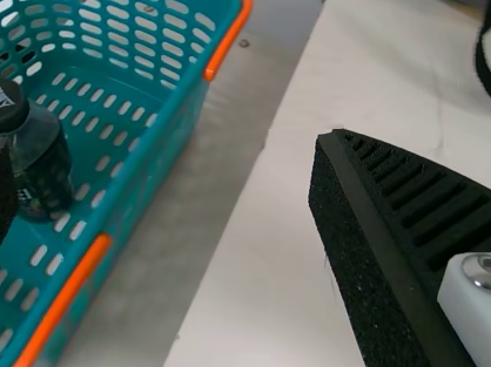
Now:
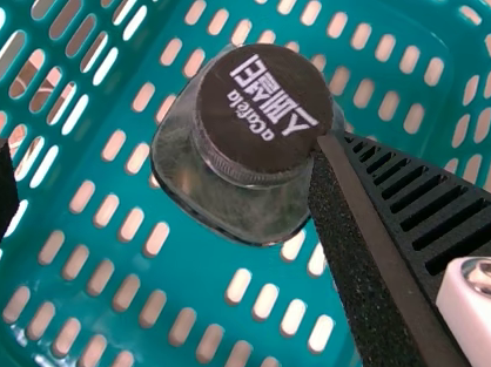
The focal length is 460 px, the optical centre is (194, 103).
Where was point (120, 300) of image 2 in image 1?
out of view
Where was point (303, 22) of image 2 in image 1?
[104, 106]
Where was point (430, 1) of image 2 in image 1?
[170, 91]
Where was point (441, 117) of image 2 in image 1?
[178, 157]
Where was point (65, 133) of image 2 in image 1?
out of view
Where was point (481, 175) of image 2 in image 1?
[166, 172]
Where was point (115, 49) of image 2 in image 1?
out of view
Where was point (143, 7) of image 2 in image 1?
hidden
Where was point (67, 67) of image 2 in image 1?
out of view
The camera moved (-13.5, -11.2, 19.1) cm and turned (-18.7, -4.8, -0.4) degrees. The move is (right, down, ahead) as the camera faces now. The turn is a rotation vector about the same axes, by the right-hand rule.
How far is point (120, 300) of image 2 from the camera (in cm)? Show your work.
Match in image 1: out of view, so can't triangulate
Depth ≈ 26.9 cm
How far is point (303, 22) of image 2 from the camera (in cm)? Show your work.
Match in image 1: (104, 106)
Lens distortion: small
With the camera's turn undone = (104, 106) rotated by (18.7, 4.8, 0.4) degrees = (141, -49)
Shift in x = 141 - 303 = -162 px
Pixels from centre = 141 - 194 = -53 px
Depth = (focal length · move right - pixels from centre · move ahead) / shift = (460 · (-13.5) - (-53) · 19.1) / (-162) = (-6210 - (-1012.3)) / (-162) = -5197.7 / (-162) = 32.1 cm
